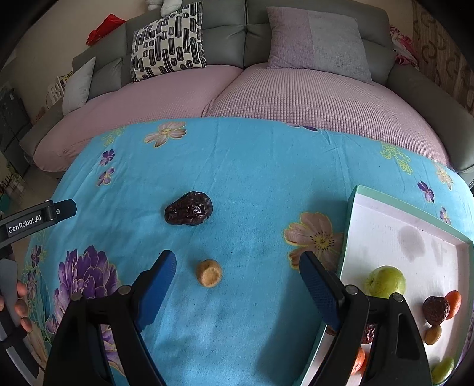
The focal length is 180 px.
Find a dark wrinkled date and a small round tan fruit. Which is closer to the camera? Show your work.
Dark wrinkled date: pixel (188, 213), depth ~ 18.9 cm
Small round tan fruit: pixel (209, 273), depth ~ 15.5 cm
Depths: 15.5 < 18.9
Closer to the camera: small round tan fruit
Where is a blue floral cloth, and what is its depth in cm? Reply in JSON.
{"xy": [243, 178], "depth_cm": 23.3}
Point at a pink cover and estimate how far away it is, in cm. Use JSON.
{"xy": [296, 95], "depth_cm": 36.1}
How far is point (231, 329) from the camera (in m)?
0.137
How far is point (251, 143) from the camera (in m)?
0.269
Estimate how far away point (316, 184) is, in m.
0.217
